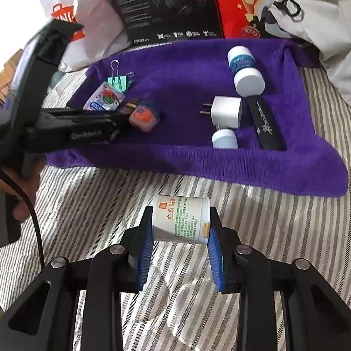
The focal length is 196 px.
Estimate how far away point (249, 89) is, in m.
0.206
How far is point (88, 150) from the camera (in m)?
0.201
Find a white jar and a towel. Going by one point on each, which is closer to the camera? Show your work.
White jar: at (181, 223), depth: about 10.0 cm
Towel: at (192, 162), depth: about 16.8 cm
Comparison: 10.0 < 16.8
Closer to the camera: white jar
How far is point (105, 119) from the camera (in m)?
0.160
